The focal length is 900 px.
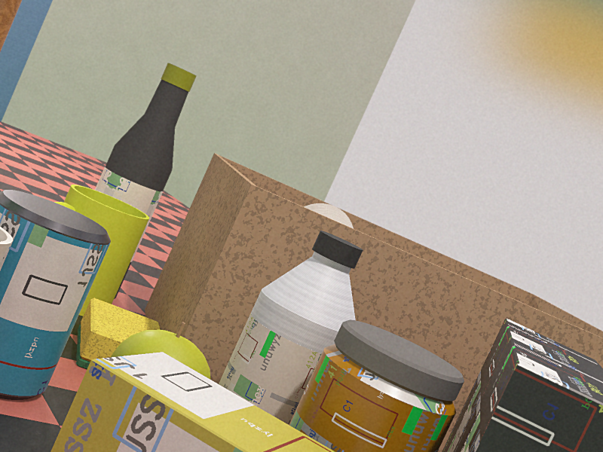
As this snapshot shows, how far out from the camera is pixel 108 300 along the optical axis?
78.8cm

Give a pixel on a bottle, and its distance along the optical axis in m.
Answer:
(293, 328), 0.544 m

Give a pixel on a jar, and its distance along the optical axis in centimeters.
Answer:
(378, 394), 47.3 centimeters

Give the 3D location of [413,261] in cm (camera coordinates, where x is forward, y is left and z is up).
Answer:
(66.1, -8.2, -2.6)

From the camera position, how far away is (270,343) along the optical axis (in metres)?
0.547

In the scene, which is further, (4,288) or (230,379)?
(230,379)

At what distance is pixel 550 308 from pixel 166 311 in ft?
1.333

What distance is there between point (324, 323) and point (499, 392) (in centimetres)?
16.6

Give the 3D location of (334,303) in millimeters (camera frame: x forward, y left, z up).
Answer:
(553, -20, -48)

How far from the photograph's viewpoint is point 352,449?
0.475m

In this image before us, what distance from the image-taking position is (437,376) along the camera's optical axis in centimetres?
47.8

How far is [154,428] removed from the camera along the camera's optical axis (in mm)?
413

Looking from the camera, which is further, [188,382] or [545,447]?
[188,382]

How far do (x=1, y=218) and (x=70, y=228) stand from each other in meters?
0.039

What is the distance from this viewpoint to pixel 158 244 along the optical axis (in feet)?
4.287

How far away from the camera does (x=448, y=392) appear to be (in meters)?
0.486

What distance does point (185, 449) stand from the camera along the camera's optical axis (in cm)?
40.7

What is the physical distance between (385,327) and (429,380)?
19.0 cm

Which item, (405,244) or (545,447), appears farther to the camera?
(405,244)
